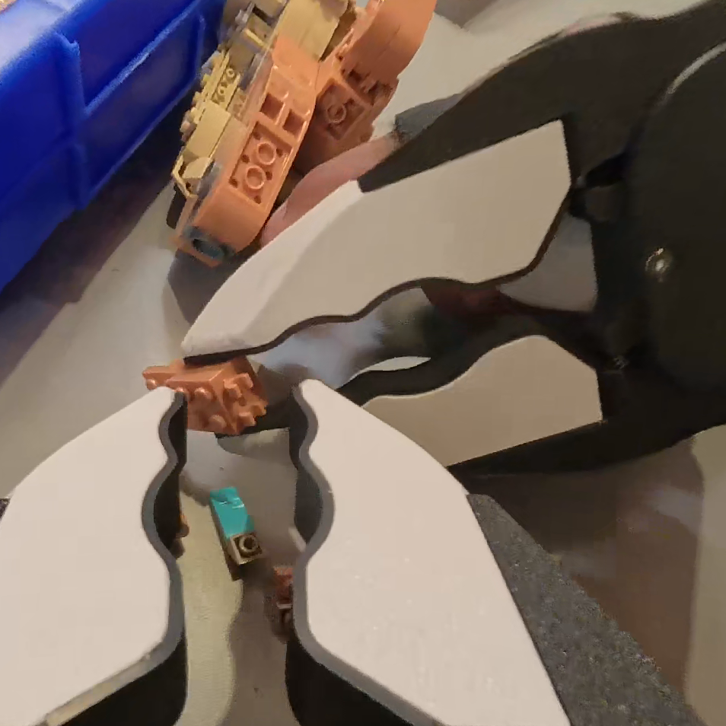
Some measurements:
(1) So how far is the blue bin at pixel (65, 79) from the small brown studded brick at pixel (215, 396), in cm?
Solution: approx 8.4 centimetres
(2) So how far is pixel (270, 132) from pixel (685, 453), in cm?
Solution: approx 17.8 centimetres
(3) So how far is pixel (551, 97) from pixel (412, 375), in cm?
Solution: approx 6.3 centimetres
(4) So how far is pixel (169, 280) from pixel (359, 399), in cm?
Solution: approx 9.4 centimetres
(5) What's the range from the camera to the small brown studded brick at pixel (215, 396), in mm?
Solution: 142 millimetres from the camera.
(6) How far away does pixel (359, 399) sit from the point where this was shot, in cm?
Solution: Around 15.2 centimetres.
